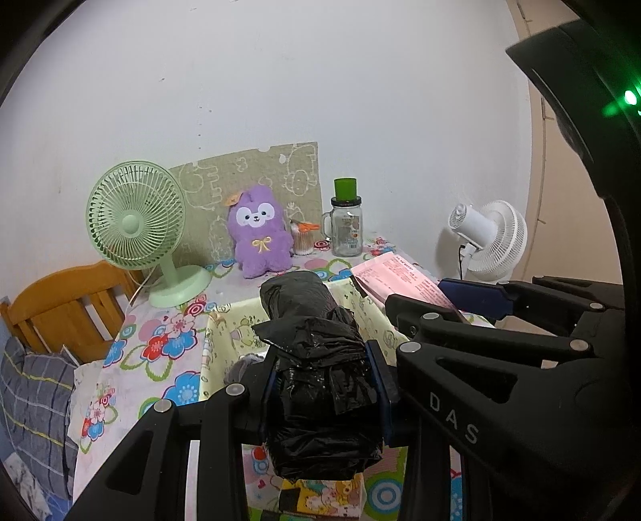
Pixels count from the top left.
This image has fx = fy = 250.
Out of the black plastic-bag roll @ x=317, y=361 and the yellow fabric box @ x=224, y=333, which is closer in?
The black plastic-bag roll.

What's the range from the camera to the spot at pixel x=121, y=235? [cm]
32.7 cm.

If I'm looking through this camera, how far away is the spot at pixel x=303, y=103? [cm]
51.4 cm.

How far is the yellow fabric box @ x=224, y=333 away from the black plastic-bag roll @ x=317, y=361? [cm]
25.0 cm.

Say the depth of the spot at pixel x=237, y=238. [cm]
54.0 cm.

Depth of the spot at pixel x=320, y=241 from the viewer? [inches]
27.2 in.

